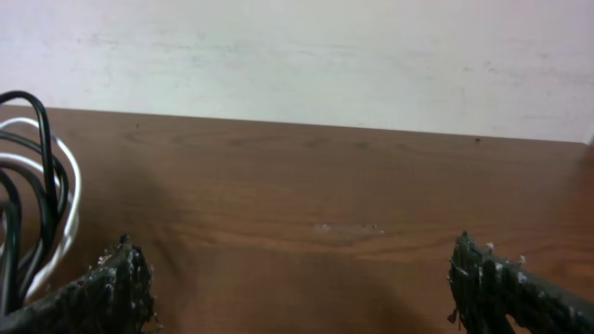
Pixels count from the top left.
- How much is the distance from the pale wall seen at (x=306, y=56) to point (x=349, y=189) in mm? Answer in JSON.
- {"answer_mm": 271}
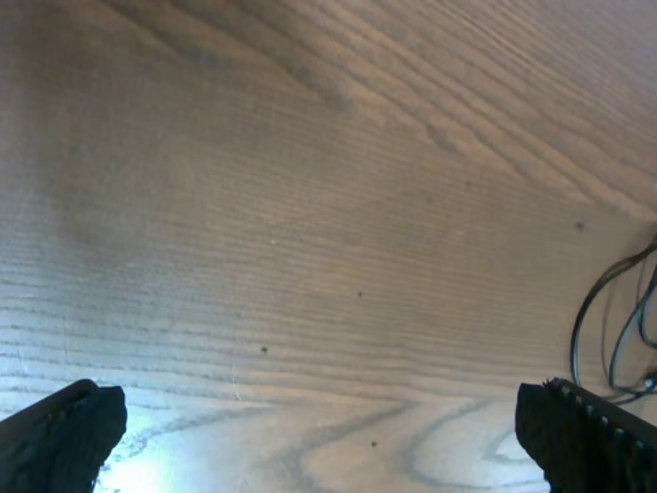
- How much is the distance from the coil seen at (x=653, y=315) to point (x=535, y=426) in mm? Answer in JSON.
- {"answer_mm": 500}
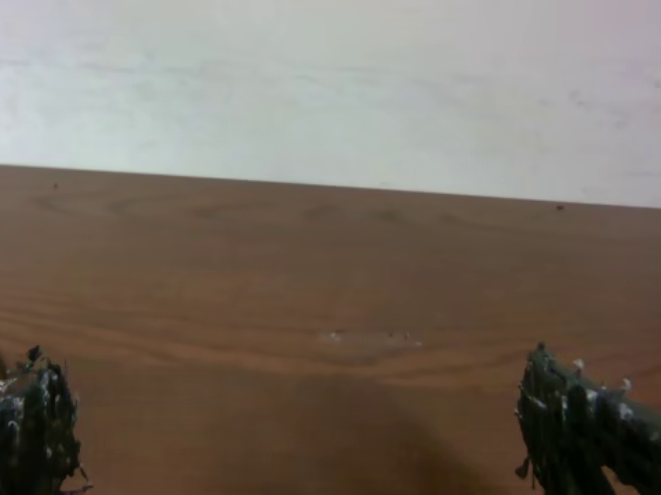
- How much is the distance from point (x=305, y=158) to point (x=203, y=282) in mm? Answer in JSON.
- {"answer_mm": 257}
